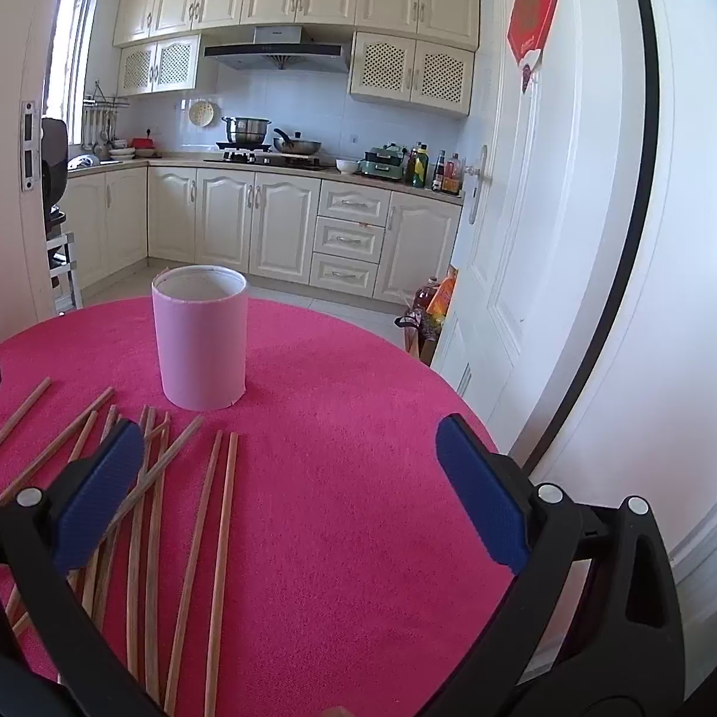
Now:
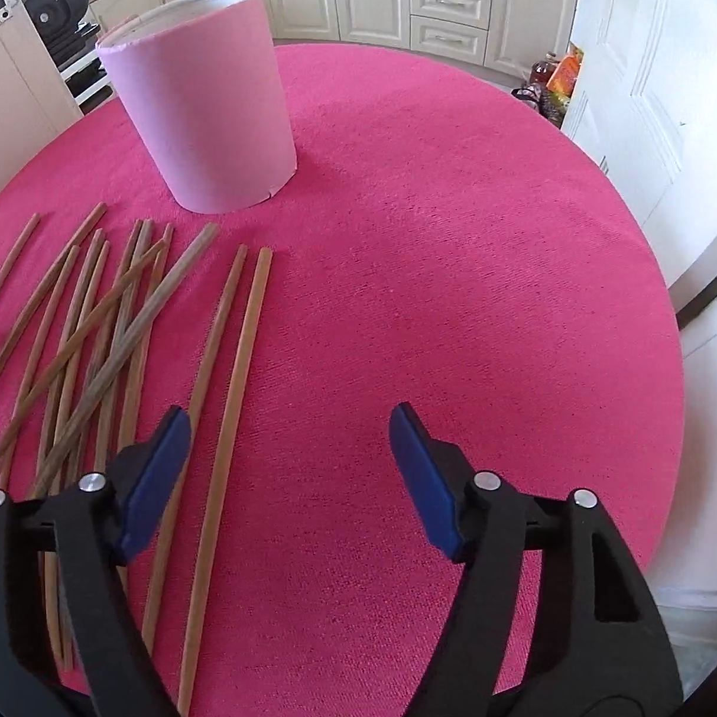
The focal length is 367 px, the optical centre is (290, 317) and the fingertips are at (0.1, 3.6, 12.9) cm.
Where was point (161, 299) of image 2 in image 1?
[170, 456]
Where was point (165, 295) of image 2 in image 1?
[173, 454]
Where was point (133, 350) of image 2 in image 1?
[153, 484]
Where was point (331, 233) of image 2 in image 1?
[271, 427]
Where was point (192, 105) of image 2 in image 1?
[205, 346]
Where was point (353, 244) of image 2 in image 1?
[284, 434]
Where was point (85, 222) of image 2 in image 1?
[100, 397]
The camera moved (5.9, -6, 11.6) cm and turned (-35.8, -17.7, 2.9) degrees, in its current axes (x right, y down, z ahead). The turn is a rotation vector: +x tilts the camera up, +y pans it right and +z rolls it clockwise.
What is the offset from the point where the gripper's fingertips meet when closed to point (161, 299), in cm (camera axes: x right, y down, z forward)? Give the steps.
Match in image 1: (170, 456)
Lens distortion: large, but it mostly cancels out here
With the camera's turn undone = (170, 456) rotated by (35.8, 17.7, -2.9) degrees = (294, 218)
Shift in x = 294 - 161 = 133 px
Pixels from centre = 294 - 290 = 4 px
Depth = (focal length × move right - pixels from centre × move ahead) / shift = (367 × 5.9 - 4 × 11.6) / 133 = (2165.3 - 46.4) / 133 = 2118.9 / 133 = 15.9 cm
Right of the camera ≈ -5.9 cm
Down from the camera ≈ -0.8 cm
Offset = (right, down, depth) - fingertips = (-5.9, -0.8, 15.9) - (0.1, 3.6, 12.9) = (-6.0, -4.4, 3.0) cm
Between the fingers? no
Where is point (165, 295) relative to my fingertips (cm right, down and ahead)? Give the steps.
Match in image 1: (173, 454)
Lens distortion: large, but it mostly cancels out here
With the camera's turn undone = (173, 454) rotated by (35.8, 17.7, -2.9) degrees = (296, 216)
Shift in x = 296 - 165 = 131 px
Pixels from centre = 296 - 290 = 6 px
Depth = (focal length × move right - pixels from centre × move ahead) / shift = (367 × 5.9 - 6 × 11.6) / 131 = (2165.3 - 69.6) / 131 = 2095.7 / 131 = 16.0 cm
Right of the camera ≈ -5.7 cm
Down from the camera ≈ -1.0 cm
Offset = (right, down, depth) - fingertips = (-5.7, -1.0, 16.0) - (0.1, 3.6, 12.9) = (-5.8, -4.6, 3.1) cm
Between the fingers? no
